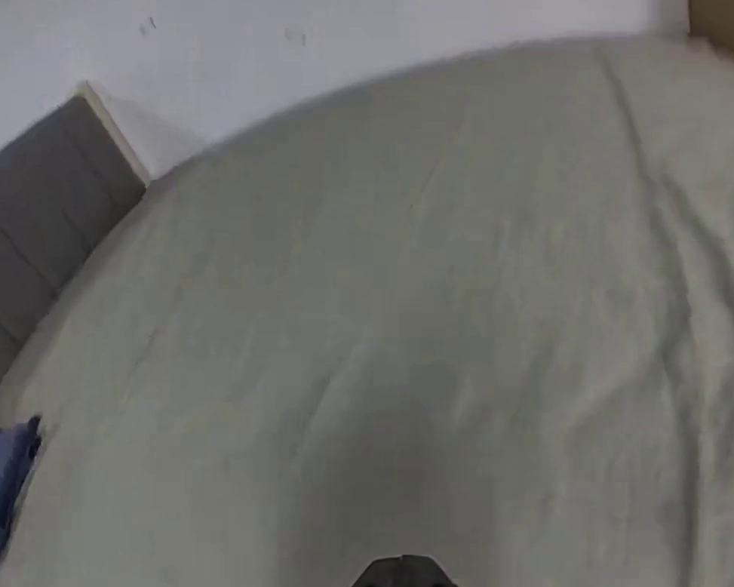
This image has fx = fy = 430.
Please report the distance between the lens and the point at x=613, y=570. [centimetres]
13.4
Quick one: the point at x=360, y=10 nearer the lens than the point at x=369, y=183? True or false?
False.
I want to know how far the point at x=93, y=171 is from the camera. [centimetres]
97.8
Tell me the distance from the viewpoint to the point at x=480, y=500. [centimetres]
18.4
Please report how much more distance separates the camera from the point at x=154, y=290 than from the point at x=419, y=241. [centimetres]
15.9
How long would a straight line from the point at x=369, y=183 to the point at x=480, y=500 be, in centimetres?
37.8
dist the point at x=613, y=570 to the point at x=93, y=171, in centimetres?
126.4
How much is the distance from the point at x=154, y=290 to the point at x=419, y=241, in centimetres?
35.8
